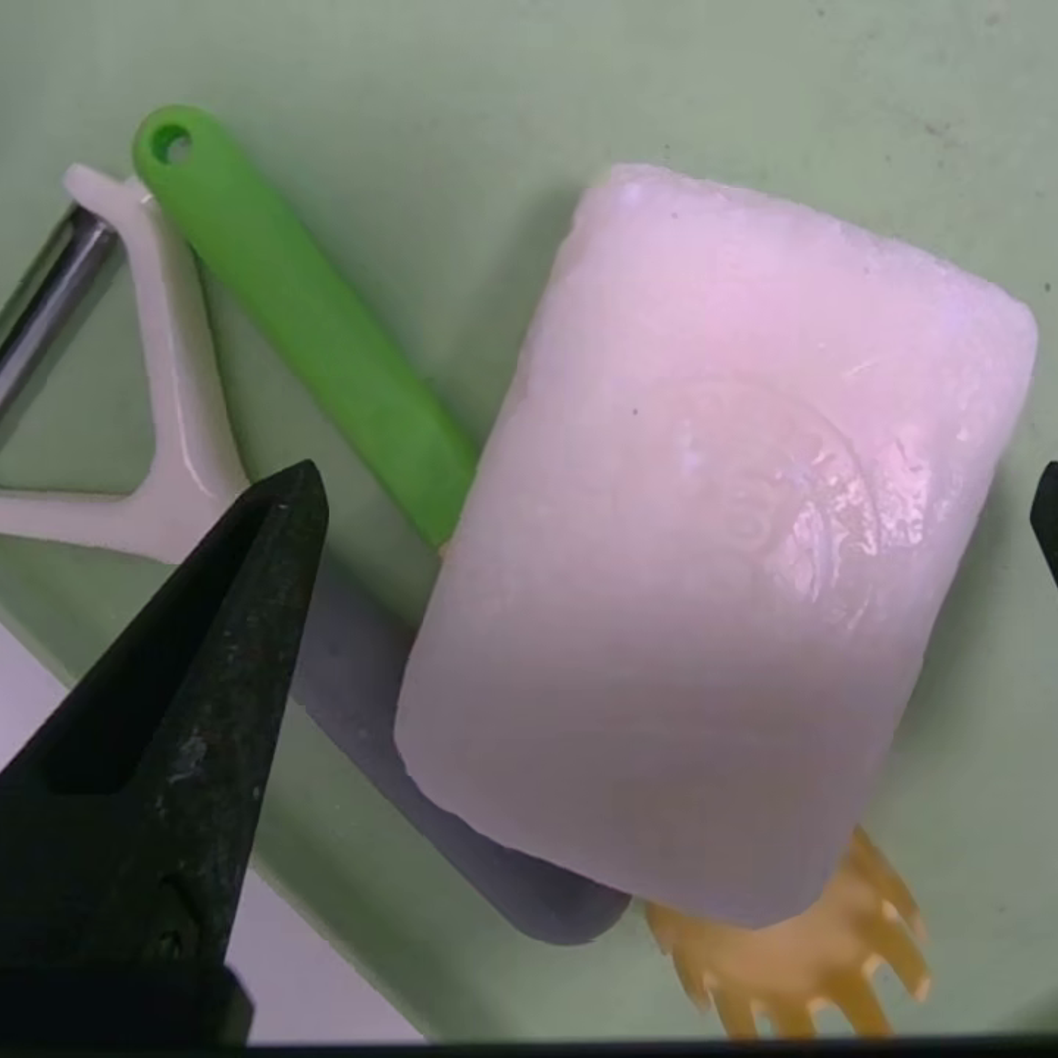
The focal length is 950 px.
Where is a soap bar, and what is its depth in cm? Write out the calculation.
Location: (707, 538)
Edges: (580, 871), (834, 218)
Span in the image = sqrt((834 - 580)**2 + (871 - 218)**2) = 701 px
True span ~ 8.4 cm
Depth = focal length * true span / span in the image = 950 * 8.4 / 701 = 11.4 cm
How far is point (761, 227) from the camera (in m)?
0.104
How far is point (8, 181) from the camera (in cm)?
15.9
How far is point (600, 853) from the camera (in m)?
0.117
